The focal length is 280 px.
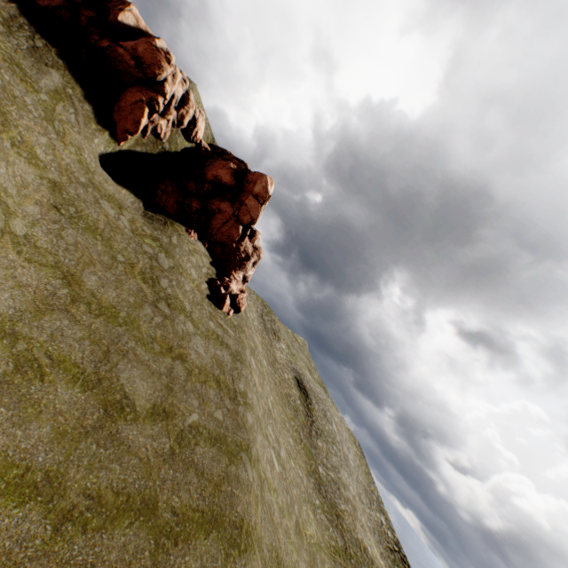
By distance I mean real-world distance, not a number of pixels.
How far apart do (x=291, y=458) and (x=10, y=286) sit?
2381 centimetres

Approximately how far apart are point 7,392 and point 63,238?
6.47 meters

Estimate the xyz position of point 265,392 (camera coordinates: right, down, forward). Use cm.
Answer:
(-143, 857, 2238)

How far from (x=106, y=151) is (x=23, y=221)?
8743 millimetres

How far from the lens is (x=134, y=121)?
17516mm

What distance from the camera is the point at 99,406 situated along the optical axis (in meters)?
9.75

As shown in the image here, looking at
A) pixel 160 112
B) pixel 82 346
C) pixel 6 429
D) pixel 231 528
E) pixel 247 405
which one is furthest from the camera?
pixel 160 112

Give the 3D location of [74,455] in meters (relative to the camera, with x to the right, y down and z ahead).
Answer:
(-6.16, 5.06, 8.37)

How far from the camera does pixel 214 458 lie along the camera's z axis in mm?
12406

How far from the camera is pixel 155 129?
1978 cm

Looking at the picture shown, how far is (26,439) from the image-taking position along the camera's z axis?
7.60 m

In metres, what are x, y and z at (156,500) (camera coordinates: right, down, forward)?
(-4.25, 7.24, 9.48)

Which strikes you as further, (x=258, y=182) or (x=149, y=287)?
(x=258, y=182)

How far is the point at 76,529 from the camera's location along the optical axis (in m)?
7.48

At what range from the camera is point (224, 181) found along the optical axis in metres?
23.6

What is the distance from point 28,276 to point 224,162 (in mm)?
18171

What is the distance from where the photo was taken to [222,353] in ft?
58.3

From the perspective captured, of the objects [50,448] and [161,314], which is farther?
[161,314]

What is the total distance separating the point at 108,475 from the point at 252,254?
65.8 feet

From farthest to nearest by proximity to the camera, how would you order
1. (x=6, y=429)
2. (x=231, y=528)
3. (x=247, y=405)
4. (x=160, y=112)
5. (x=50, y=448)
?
(x=160, y=112), (x=247, y=405), (x=231, y=528), (x=50, y=448), (x=6, y=429)

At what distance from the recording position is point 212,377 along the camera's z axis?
614 inches

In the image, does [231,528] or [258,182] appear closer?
[231,528]

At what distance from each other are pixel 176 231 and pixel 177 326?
26.7 ft
